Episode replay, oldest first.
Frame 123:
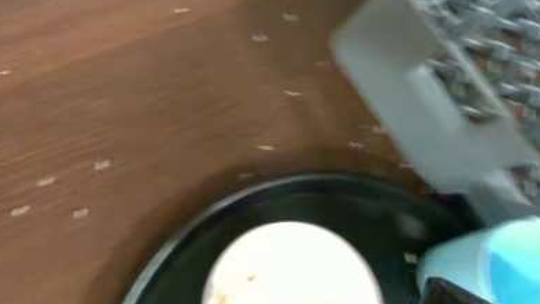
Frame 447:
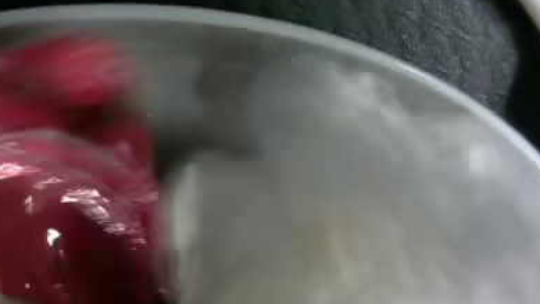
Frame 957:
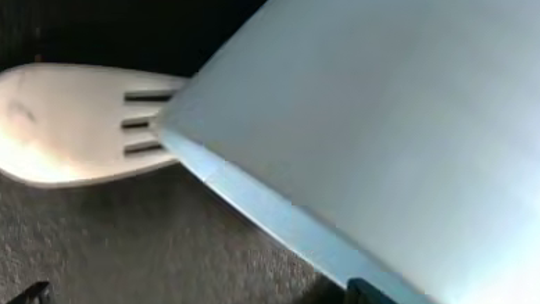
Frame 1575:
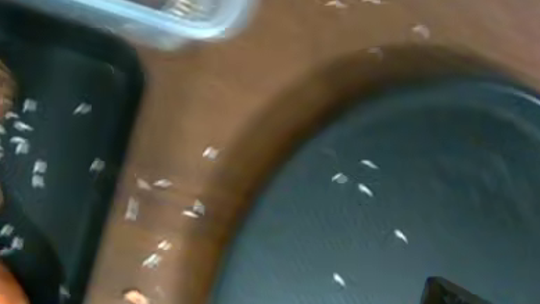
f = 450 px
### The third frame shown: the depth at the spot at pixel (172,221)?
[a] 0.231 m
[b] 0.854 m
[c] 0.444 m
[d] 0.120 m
d

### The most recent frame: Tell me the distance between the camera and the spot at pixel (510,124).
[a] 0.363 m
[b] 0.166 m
a

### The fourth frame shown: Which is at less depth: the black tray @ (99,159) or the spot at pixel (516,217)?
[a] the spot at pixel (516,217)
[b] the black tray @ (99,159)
b

